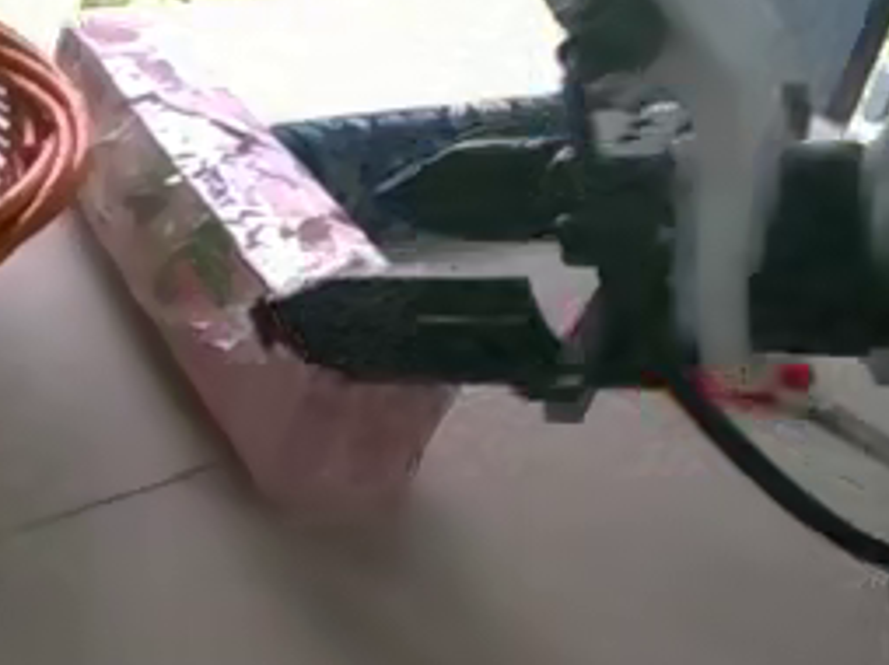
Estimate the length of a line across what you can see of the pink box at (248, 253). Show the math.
Actual span ≈ 7.1 cm
Endpoints: (147, 317), (331, 202)
Span in the image = sqrt((331 - 147)^2 + (317 - 202)^2) = 217 px
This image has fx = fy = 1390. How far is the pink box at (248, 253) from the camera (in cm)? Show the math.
Distance from the camera = focal length * actual span / span in the image = 1390 * 7.1 / 217 = 45.5 cm
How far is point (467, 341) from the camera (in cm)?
33.2
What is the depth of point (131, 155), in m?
0.491
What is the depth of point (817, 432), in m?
0.515
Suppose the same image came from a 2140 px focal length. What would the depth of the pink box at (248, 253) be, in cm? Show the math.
Distance from the camera = focal length * actual span / span in the image = 2140 * 7.1 / 217 = 70.0 cm
